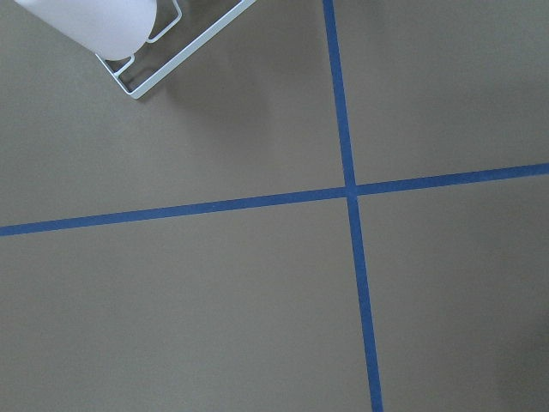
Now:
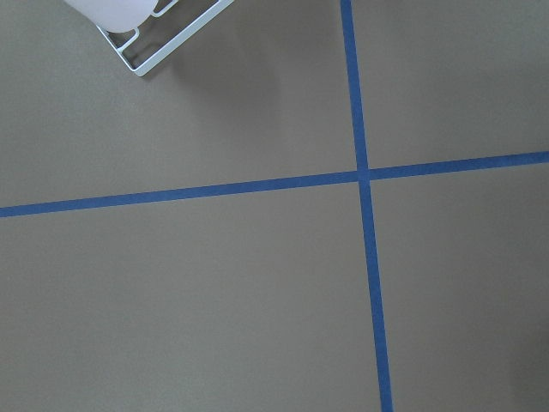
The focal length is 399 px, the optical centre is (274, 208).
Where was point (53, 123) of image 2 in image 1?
[53, 144]
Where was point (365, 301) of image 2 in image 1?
[355, 312]
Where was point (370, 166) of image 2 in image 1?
[357, 182]
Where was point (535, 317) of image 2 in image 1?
[519, 325]
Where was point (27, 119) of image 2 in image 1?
[27, 141]
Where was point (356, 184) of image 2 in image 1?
[344, 199]
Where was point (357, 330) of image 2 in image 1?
[348, 341]
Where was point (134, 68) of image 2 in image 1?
[130, 91]
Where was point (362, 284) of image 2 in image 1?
[352, 296]
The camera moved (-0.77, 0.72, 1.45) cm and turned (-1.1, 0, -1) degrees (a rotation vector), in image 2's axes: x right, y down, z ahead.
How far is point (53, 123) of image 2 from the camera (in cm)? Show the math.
In image 1: (53, 144)
Lens distortion: small
Corrected for the turn = (53, 144) rotated by (1.1, 0, 1) degrees = (53, 132)
Shift in y = 132 - 123 = 9 px, too small to triangulate
Depth by eye ≈ 40.1 cm
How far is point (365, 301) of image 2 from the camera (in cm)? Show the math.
In image 1: (355, 312)
Lens distortion: small
Corrected for the turn = (355, 312) rotated by (1.1, 0, 1) degrees = (353, 305)
Shift in x = 353 - 365 = -12 px
Pixels from centre = 353 - 274 = 79 px
Depth = (focal length * move right - pixels from centre * move ahead) / shift = (399 * (-0.77) - 79 * 1.45) / (-12) = (-307.23 - 114.55) / (-12) = -421.78 / (-12) = 35.1 cm
